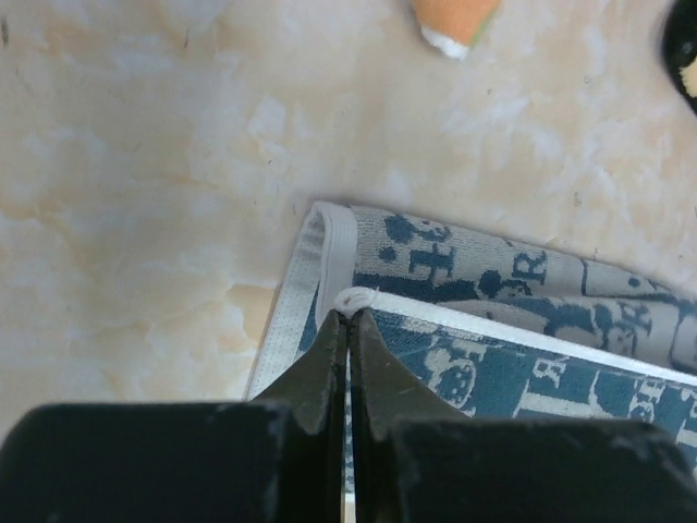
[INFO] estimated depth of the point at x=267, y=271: 199 mm.
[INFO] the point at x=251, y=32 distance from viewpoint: 180 mm.
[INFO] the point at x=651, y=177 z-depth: 278 mm.
